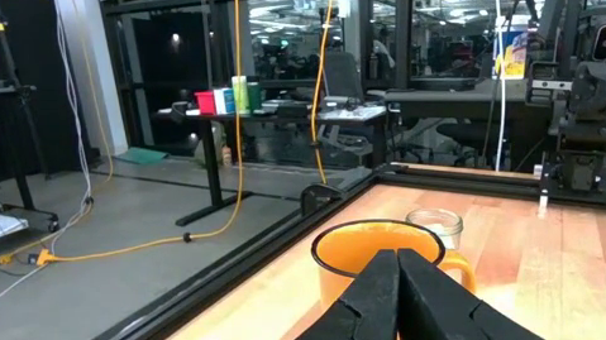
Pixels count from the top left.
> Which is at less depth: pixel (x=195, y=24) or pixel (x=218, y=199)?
Going with pixel (x=218, y=199).
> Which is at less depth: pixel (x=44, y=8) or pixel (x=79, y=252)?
Going with pixel (x=79, y=252).
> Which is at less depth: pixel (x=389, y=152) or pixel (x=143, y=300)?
Going with pixel (x=143, y=300).
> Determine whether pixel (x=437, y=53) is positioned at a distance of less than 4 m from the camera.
Yes
